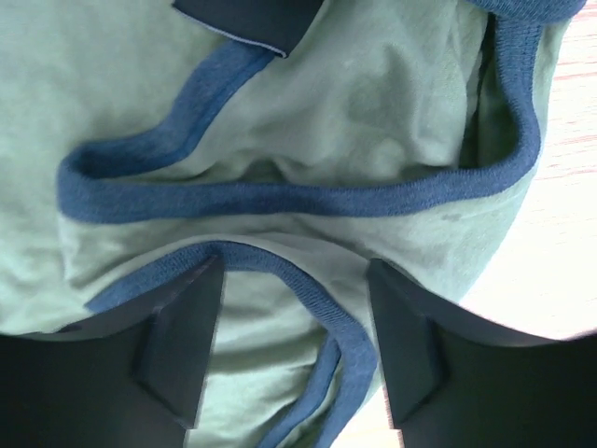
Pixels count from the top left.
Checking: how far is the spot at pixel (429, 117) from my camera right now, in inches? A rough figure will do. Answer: About 5 in.
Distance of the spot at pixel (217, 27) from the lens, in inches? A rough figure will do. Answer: 5 in.
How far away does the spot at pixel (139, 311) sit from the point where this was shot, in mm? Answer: Somewhere near 90 mm.
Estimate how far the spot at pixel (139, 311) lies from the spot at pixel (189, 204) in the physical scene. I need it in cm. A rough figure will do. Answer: About 6 cm.
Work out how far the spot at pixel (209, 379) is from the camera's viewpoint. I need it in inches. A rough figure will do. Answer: 8 in.
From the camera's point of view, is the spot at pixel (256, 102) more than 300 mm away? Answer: no
